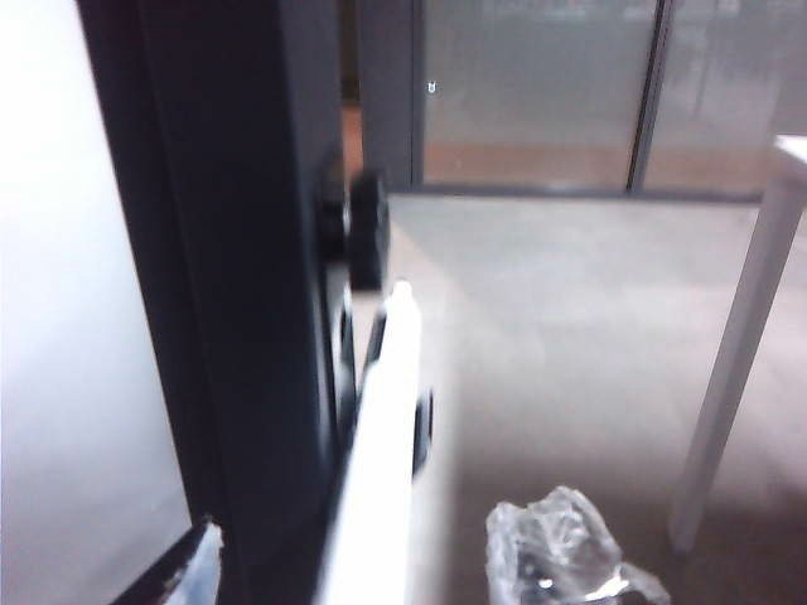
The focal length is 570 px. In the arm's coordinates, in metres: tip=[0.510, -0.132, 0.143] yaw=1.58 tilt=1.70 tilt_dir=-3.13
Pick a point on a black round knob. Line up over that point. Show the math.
Black round knob: at (367, 233)
Going straight down, the gripper lands at: (358, 562)
Error right in the picture ≈ 0.000 m
Error up in the picture ≈ 0.024 m
Picture right, in the arm's axes = (cos(yaw), sin(yaw)) = (cos(1.58), sin(1.58)) = (-0.009, 1.000)
Picture up, in the arm's axes = (-sin(yaw), cos(yaw)) = (-1.000, -0.009)
Move = error right · picture right + error up · picture up = 0.000 · (-0.009, 1.000) + 0.024 · (-1.000, -0.009) = (-0.024, 0.000) m
Goal = tip + move = (0.510, -0.132) + (-0.024, 0.000) = (0.486, -0.132) m
Length of the move = √((-0.024)² + 0.000²) = 0.024 m
Lined up before moving (within 0.02 m)? 0.024 ≥ 0.02, so no
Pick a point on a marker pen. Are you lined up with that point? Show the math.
Marker pen: at (385, 430)
Going straight down, the gripper lands at: (358, 562)
Error right in the picture ≈ 0.002 m
Error up in the picture ≈ 0.032 m
Picture right, in the arm's axes = (cos(yaw), sin(yaw)) = (cos(1.58), sin(1.58)) = (-0.009, 1.000)
Picture up, in the arm's axes = (-sin(yaw), cos(yaw)) = (-1.000, -0.009)
Move = error right · picture right + error up · picture up = 0.002 · (-0.009, 1.000) + 0.032 · (-1.000, -0.009) = (-0.032, 0.002) m
Goal = tip + move = (0.510, -0.132) + (-0.032, 0.002) = (0.478, -0.130) m
Length of the move = √((-0.032)² + 0.002²) = 0.032 m
Lined up (within 0.02 m)? 0.032 ≥ 0.02, so no
